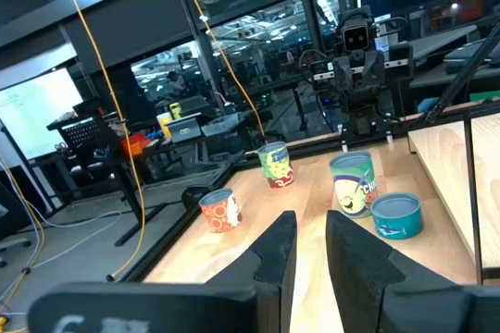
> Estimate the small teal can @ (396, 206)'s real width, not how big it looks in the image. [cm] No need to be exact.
6 centimeters
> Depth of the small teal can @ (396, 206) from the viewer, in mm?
402 millimeters
